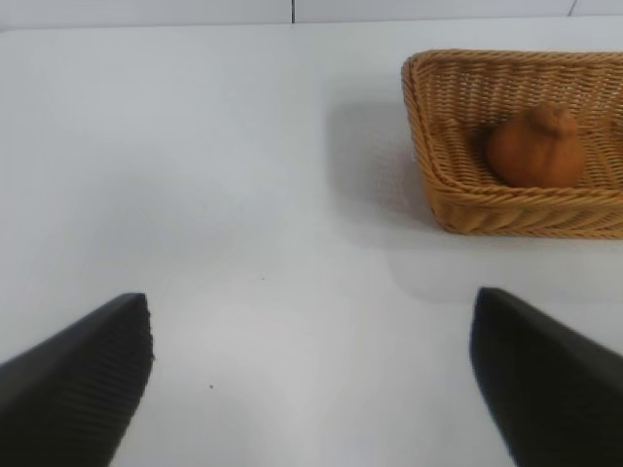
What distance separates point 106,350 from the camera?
~0.100 meters.
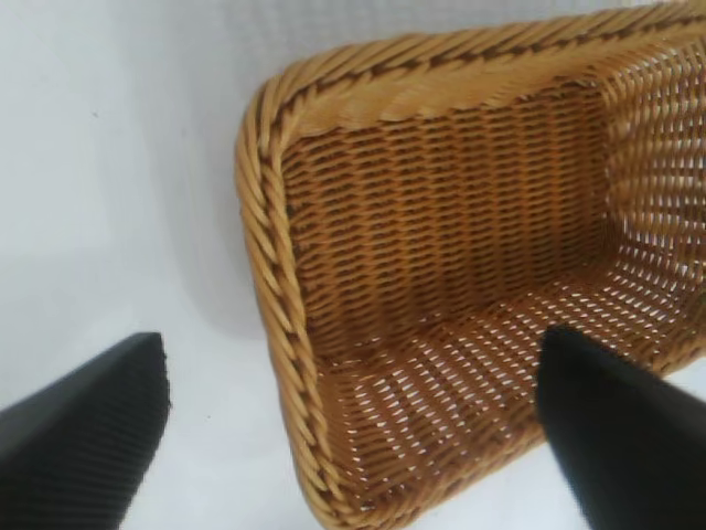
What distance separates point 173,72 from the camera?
~0.254 meters.
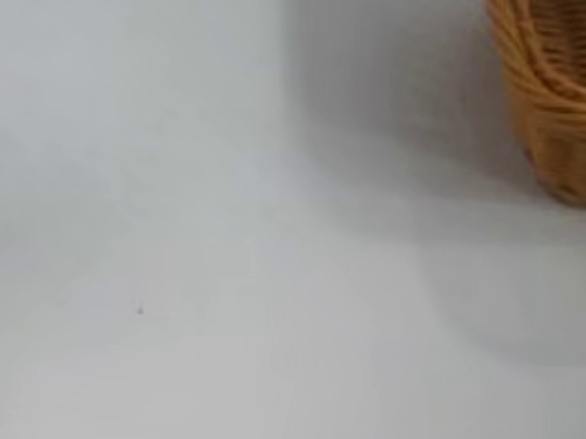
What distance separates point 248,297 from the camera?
~0.433 meters.
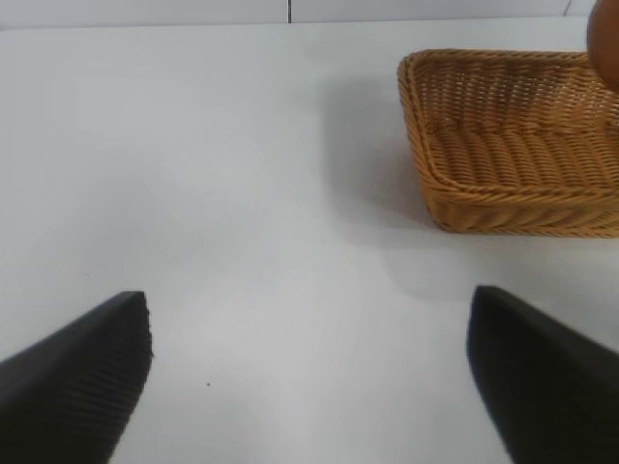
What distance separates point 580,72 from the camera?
~0.499 meters.
